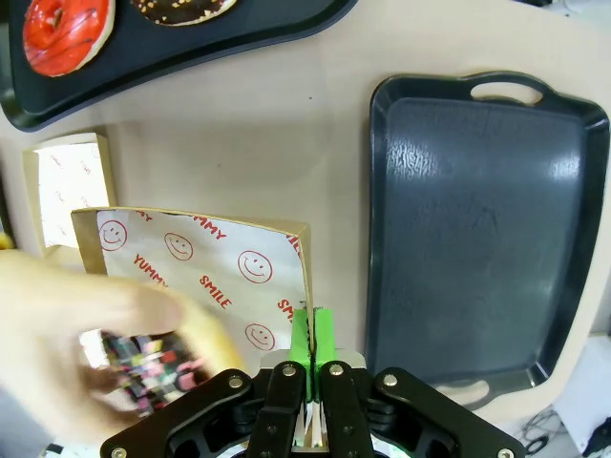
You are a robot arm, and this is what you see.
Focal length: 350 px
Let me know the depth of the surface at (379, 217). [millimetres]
The surface at (379, 217) lies at roughly 337 millimetres from the camera.

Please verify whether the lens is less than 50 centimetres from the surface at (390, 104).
yep

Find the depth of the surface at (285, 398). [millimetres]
The surface at (285, 398) sits 87 millimetres from the camera.

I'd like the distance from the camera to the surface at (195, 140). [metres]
The z-distance from the camera to the surface at (195, 140) is 0.326 metres.

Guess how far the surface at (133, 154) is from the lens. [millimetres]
The range from the camera to the surface at (133, 154) is 332 millimetres.

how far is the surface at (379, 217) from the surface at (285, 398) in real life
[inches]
Going straight from the surface at (285, 398) to the surface at (379, 217) covers 10.6 inches.

